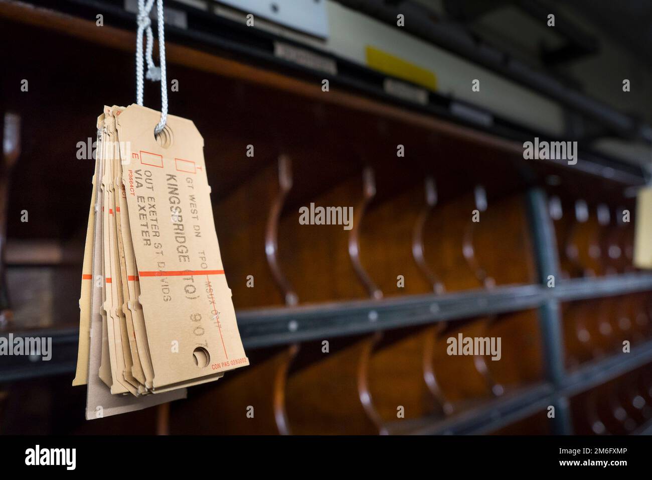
Report the depth value at the manila luggage tag near (x=97, y=384). Use meters. Digits only. -> 0.311
How far do you reckon the bundle of cardboard tags near (x=150, y=269) is from the manila luggage tag near (x=97, y=384) in meters? Digits only. -> 0.054
How far from the camera would you say the spot at pixel (x=165, y=357) is in meters? Digits only. -> 0.308
Measure how far the spot at pixel (x=212, y=293) and the spot at pixel (x=165, y=357) are from each other. Use meters. Digits only. -> 0.037
Tell me how far into the scene the bundle of cardboard tags sits, measured from the camera. Use meters. Digits only. -> 0.312
